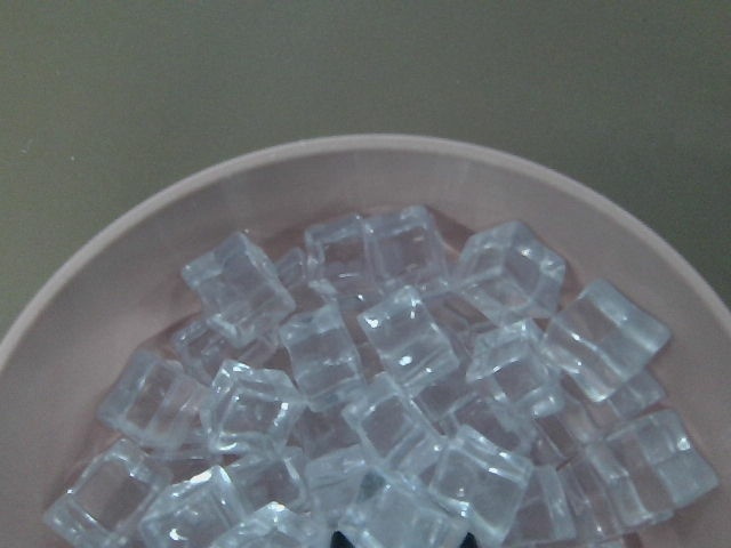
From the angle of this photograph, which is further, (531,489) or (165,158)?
(165,158)

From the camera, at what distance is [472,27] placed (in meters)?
0.22

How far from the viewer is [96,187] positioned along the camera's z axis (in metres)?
0.22

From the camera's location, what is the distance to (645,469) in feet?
0.50

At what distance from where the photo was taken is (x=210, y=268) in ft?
0.51

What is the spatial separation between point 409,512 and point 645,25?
0.22 m

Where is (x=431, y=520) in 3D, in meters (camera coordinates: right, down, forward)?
(0.017, 0.065, 0.143)

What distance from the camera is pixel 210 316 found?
16.1 cm

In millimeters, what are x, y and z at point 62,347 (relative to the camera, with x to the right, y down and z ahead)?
(-77, 18, 135)

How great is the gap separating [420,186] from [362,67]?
0.10 meters

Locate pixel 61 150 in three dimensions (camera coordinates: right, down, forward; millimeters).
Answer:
(-126, -52, 219)

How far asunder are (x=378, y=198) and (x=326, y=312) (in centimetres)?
3.8

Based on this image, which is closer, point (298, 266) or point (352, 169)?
point (352, 169)

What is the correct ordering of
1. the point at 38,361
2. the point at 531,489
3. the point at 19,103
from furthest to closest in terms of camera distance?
the point at 19,103
the point at 531,489
the point at 38,361

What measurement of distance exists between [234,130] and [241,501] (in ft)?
0.47

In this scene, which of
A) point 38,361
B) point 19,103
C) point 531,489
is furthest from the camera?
point 19,103

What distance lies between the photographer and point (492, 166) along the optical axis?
0.402 ft

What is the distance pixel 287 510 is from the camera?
15.7cm

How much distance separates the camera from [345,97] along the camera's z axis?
221 mm

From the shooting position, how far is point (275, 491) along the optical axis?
16.2cm

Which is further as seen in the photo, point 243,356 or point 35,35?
point 35,35

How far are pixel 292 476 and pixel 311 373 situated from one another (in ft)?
0.10

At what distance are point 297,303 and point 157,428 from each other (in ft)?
0.19
